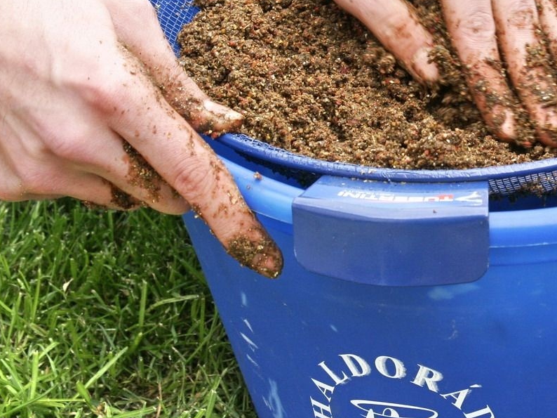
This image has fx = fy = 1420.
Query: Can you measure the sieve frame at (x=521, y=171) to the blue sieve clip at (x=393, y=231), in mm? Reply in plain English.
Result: roughly 82 mm
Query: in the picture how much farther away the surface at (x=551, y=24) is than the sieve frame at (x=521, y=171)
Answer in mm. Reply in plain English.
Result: Around 116 mm deeper.
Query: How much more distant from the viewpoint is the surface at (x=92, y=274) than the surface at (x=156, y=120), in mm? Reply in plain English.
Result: Roughly 306 mm farther from the camera.
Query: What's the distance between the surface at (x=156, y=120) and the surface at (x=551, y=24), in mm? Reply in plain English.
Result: About 261 mm.
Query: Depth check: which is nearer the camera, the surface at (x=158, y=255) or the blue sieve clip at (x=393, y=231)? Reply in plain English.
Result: The blue sieve clip at (x=393, y=231) is closer to the camera.
